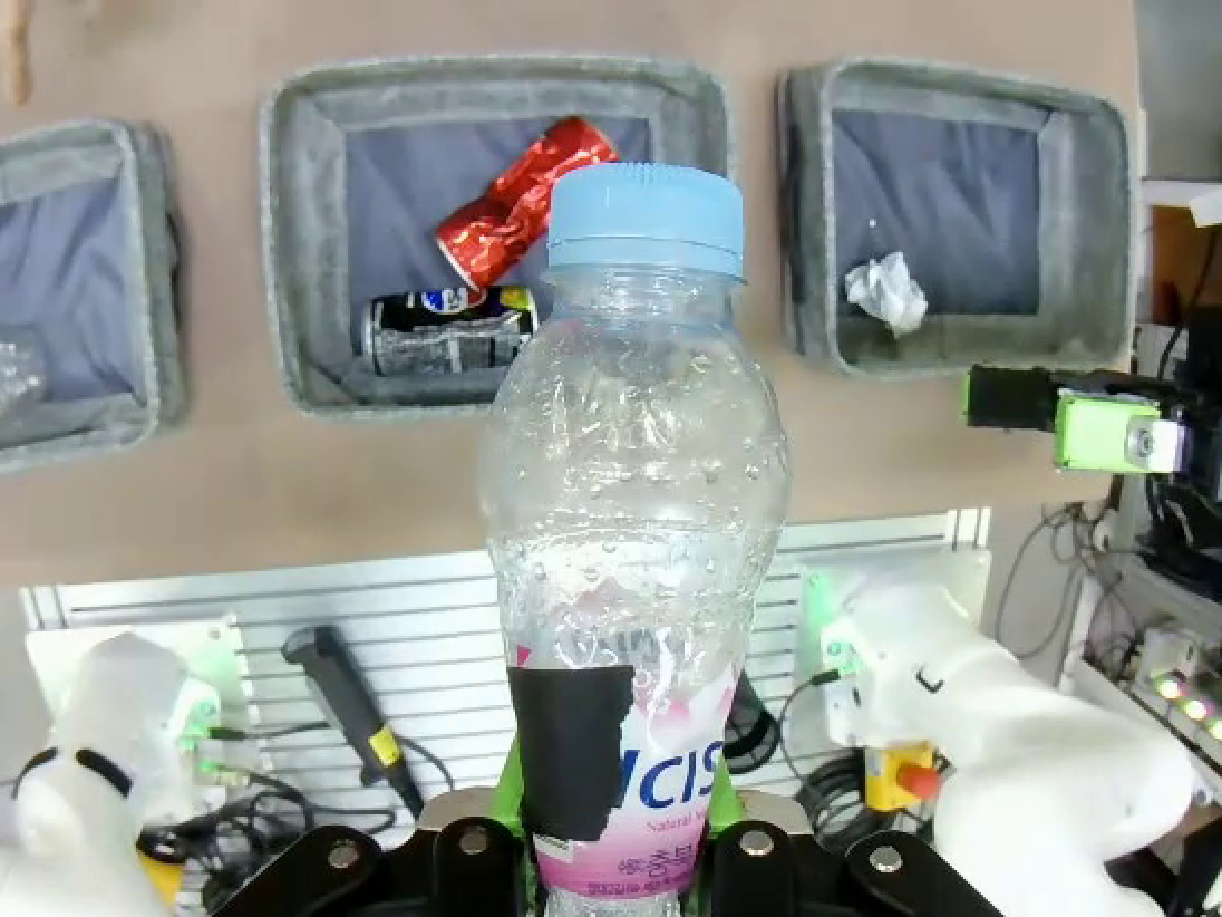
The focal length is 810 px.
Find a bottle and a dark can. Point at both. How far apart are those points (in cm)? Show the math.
Bottle: pixel (636, 480), depth ≈ 10.3 cm
Dark can: pixel (427, 333), depth ≈ 49.5 cm
Difference across the image ≈ 16.1 cm
Depth difference = 49.5 − 10.3 = 39.2 cm
Straight-line distance = √(difference across the image² + depth difference²) = √(16.1² + 39.2²) = 42.4 cm
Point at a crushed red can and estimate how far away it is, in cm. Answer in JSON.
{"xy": [491, 233], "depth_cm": 47.5}
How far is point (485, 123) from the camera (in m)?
0.492
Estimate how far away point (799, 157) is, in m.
0.495
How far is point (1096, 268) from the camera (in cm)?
54.8
